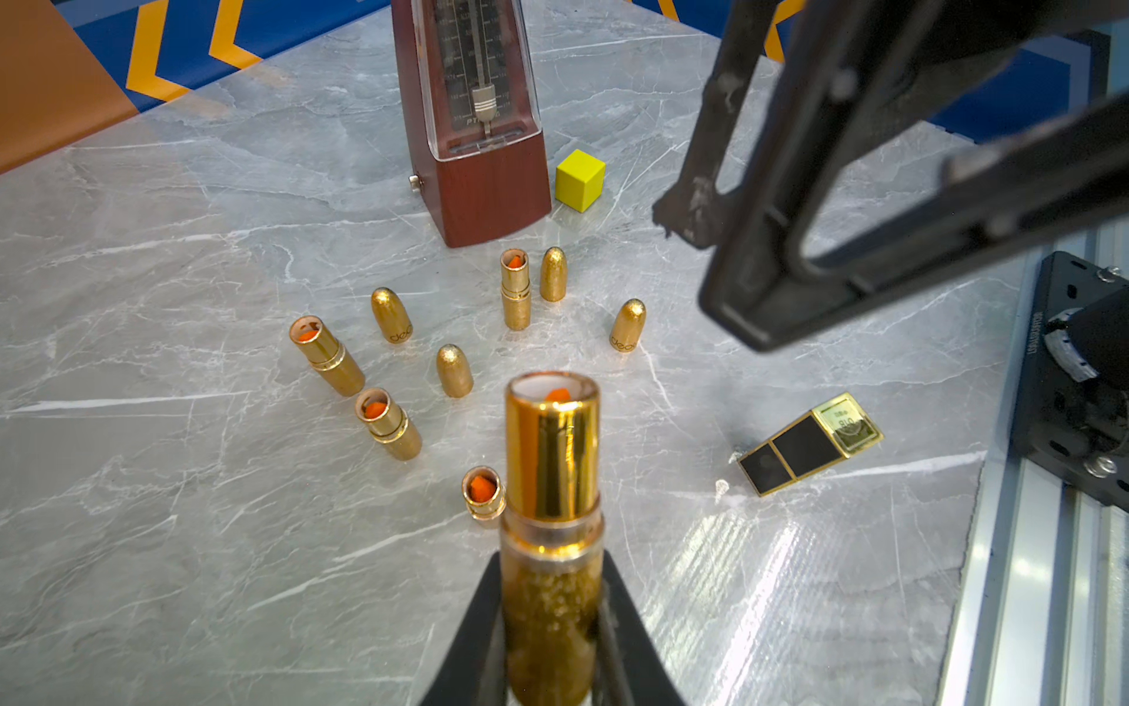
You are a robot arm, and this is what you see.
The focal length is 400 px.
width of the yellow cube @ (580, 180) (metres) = 0.041
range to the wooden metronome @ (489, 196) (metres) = 0.288
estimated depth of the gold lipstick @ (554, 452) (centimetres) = 6.2
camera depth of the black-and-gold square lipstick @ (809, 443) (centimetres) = 18.2
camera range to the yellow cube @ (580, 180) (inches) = 12.3
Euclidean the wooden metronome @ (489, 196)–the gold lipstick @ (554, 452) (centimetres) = 25.8
